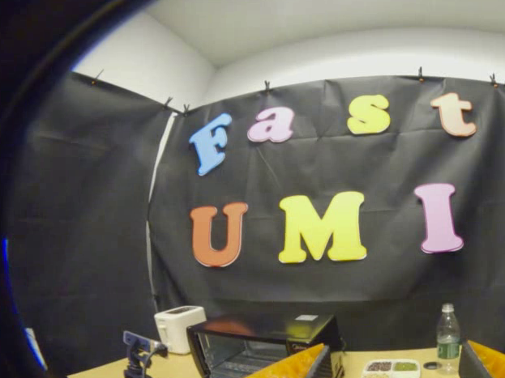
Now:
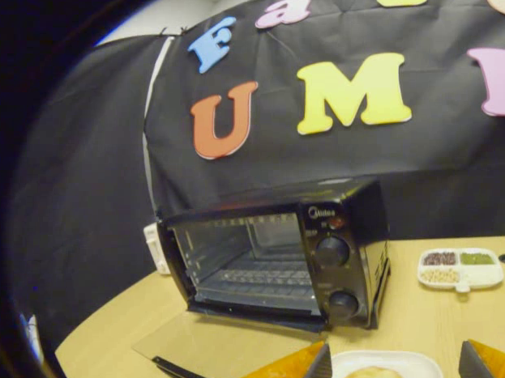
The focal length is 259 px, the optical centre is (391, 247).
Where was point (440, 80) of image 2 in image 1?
[390, 220]
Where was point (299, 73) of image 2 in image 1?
[281, 203]
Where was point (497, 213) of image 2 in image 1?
[432, 327]
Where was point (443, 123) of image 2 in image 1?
[390, 261]
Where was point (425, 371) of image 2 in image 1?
out of view
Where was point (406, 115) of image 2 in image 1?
[362, 254]
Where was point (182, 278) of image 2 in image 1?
[201, 363]
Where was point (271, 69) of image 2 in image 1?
[258, 192]
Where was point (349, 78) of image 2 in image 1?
[320, 215]
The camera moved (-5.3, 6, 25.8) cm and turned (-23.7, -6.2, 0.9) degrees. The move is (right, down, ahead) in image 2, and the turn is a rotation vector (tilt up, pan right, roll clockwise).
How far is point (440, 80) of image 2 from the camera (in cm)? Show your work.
In image 1: (390, 220)
Lens distortion: too large to triangulate
Estimated depth ≈ 61.6 cm
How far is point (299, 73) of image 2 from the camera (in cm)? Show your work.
In image 1: (281, 203)
Lens distortion: too large to triangulate
Estimated depth ≈ 62.4 cm
